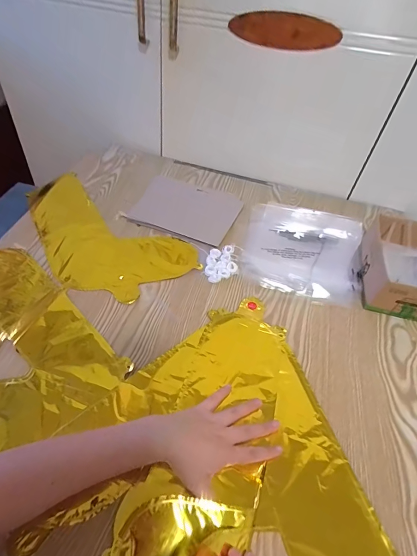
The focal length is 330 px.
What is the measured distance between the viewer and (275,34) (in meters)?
0.670

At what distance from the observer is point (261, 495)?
348mm

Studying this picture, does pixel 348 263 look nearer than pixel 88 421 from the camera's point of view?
No

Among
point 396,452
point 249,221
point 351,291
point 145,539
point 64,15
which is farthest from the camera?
point 64,15

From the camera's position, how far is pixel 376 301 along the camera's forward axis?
21.80 inches

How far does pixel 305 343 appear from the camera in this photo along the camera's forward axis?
20.01 inches

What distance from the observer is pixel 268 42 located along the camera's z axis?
677 millimetres

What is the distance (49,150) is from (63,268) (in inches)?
29.58

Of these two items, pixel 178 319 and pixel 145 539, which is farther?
pixel 178 319

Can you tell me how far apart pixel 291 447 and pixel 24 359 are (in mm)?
375

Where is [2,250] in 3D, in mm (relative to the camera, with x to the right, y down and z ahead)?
(-379, -49, 579)

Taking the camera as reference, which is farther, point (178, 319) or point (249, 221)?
point (249, 221)

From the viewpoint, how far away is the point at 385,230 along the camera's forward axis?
0.651 metres

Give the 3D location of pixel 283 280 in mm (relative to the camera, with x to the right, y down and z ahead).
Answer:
(132, 8, 596)

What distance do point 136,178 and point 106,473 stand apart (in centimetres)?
63.9

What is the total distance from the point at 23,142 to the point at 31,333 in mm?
834

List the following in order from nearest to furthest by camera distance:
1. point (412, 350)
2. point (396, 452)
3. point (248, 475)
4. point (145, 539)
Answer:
point (145, 539) < point (248, 475) < point (396, 452) < point (412, 350)

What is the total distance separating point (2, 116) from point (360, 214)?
1015mm

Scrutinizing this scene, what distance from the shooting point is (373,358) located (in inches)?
19.73

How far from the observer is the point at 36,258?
572 millimetres

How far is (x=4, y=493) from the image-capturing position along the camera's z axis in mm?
256

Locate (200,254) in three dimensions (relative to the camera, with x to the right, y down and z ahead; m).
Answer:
(-0.016, -0.041, 0.615)

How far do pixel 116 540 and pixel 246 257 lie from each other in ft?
1.551
